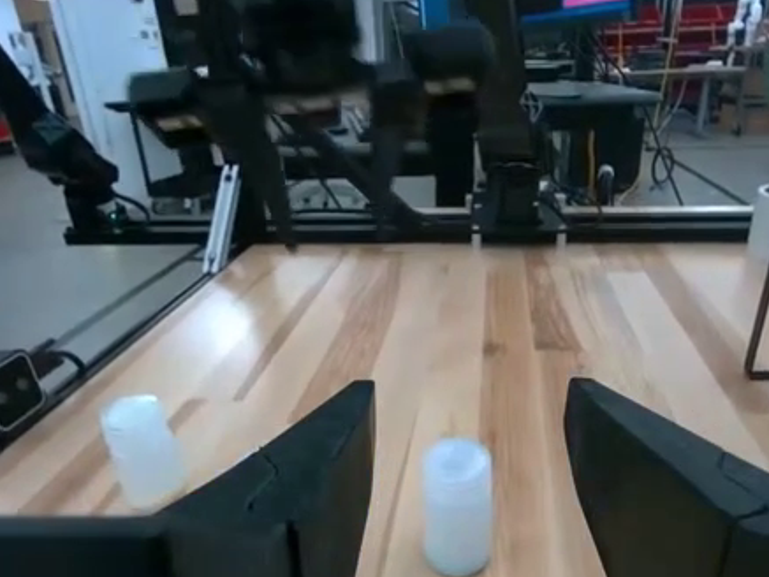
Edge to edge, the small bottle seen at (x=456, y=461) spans 3.1cm.
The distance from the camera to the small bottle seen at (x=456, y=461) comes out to 26.8cm.
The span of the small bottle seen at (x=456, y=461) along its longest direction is 6.6cm.
